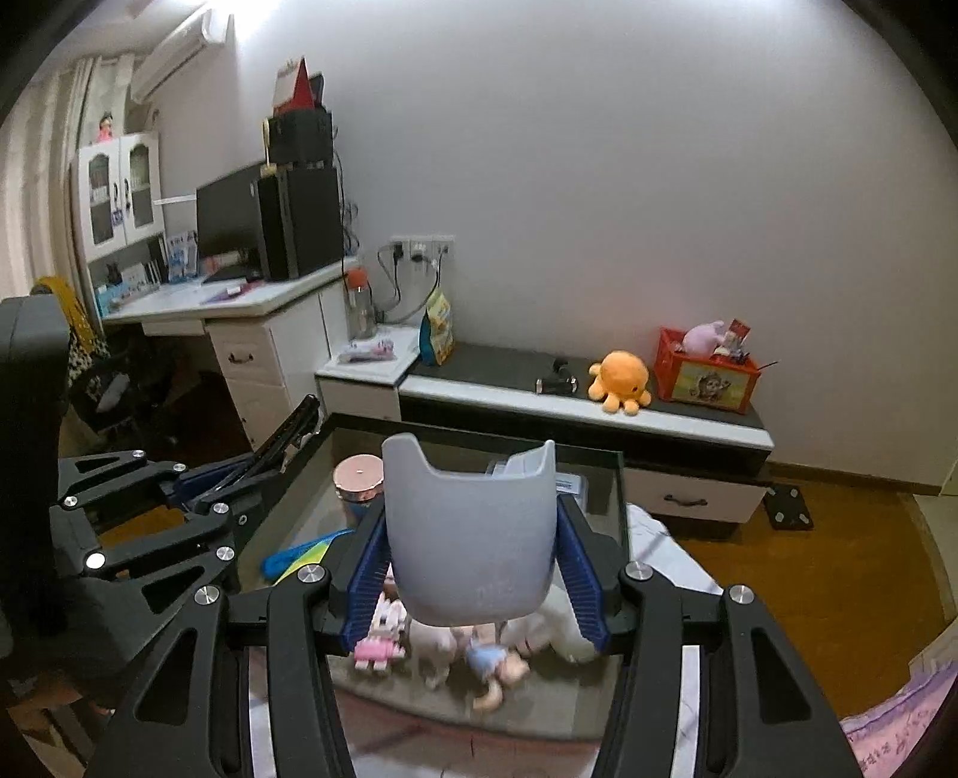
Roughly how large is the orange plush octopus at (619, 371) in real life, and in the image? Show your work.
Actual size ~ 15.7 cm
Endpoints: (619, 350), (619, 407)
Size in pixels = 407 - 350 = 57 px
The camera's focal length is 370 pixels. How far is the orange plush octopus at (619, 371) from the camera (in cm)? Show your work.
Distance = focal length * actual size / size in pixels = 370 * 15.7 / 57 = 101.9 cm
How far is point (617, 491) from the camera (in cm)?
27.4
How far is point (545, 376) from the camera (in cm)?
111.1
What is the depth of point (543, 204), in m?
0.998
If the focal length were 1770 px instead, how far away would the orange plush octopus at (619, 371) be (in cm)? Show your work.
Distance = focal length * actual size / size in pixels = 1770 * 15.7 / 57 = 487.5 cm
